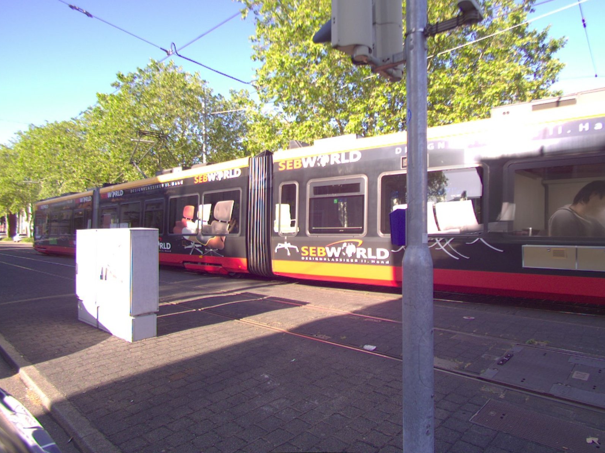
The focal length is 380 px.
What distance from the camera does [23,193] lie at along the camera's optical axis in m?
60.9

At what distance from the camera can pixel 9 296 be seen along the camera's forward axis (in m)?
8.62

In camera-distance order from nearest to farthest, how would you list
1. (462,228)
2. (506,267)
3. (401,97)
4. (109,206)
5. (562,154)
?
1. (401,97)
2. (562,154)
3. (506,267)
4. (462,228)
5. (109,206)

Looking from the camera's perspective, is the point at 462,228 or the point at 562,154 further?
the point at 462,228

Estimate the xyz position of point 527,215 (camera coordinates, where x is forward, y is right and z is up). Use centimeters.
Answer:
(601, 366, 17)

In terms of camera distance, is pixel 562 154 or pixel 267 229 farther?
pixel 267 229

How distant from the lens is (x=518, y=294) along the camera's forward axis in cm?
611

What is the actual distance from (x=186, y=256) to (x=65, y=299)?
4.03 metres

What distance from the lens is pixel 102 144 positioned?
32588 millimetres

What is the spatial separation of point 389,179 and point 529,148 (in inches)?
97.1

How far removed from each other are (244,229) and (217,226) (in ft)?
3.50

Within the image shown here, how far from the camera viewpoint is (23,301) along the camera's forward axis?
784cm

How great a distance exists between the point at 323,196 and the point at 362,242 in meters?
1.37

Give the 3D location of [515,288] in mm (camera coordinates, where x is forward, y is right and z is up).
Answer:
(6100, 3521, -997)

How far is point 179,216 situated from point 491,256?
9502mm

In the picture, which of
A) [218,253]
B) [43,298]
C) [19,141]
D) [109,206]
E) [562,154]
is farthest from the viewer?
[19,141]

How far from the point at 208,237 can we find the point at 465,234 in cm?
711

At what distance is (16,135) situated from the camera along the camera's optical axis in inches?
2460

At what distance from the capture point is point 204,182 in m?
11.3

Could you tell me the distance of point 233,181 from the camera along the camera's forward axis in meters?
10.5

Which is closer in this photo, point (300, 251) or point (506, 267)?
point (506, 267)

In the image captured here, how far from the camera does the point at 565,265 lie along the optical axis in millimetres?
5644

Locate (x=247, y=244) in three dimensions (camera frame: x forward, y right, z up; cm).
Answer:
(974, -139, -45)
